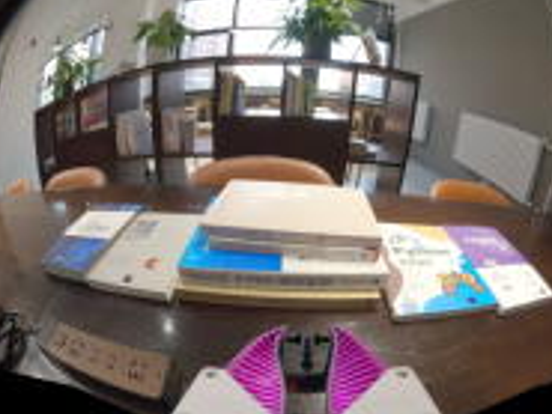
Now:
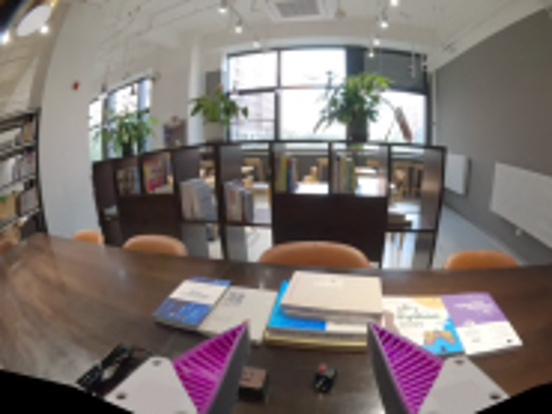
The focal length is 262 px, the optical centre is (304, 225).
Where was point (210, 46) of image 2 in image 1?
out of view
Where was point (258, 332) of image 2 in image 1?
[167, 278]
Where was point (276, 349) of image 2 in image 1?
[197, 308]
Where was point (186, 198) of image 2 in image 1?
[121, 131]
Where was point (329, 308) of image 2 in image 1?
[289, 231]
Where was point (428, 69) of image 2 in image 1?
[394, 19]
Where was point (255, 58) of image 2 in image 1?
[212, 1]
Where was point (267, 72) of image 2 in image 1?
[223, 15]
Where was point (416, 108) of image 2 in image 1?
hidden
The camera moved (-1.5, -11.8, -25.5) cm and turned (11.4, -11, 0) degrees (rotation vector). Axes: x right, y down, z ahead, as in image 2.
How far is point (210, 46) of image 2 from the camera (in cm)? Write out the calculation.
Match in image 1: out of view, so can't triangulate
Estimated depth: about 504.8 cm
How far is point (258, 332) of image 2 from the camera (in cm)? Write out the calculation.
Match in image 1: (167, 278)
Lens distortion: too large to triangulate
Estimated depth: about 59.0 cm
